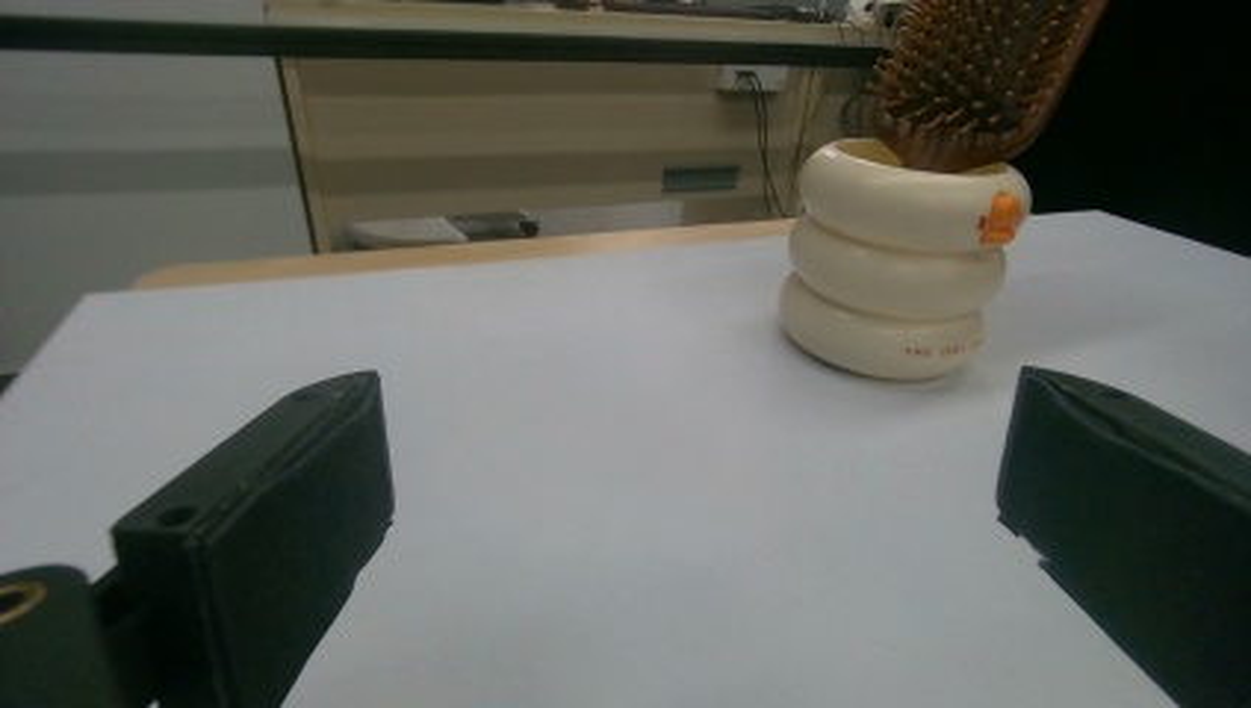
(1) Tell me if the cream holder would slide into a 2 inches opening without touching the sides.
Solution: No
